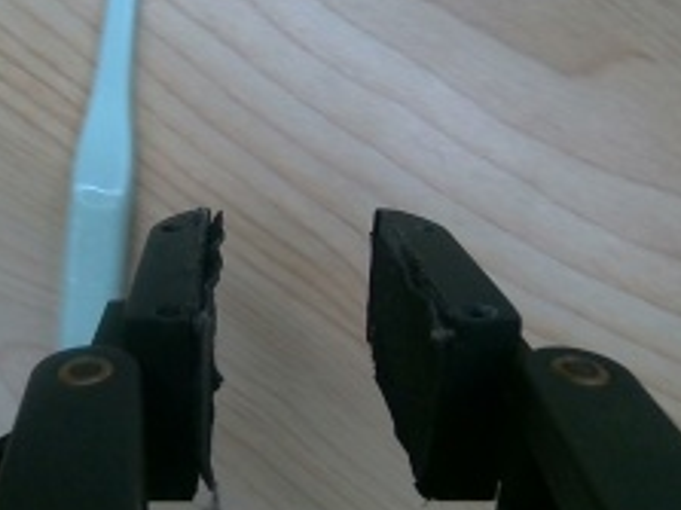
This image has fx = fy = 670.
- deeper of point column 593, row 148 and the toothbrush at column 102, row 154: Point column 593, row 148
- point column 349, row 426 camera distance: 148 mm
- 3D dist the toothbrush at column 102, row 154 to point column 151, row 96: 16 mm
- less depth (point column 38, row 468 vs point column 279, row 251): Point column 38, row 468
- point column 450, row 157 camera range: 144 mm
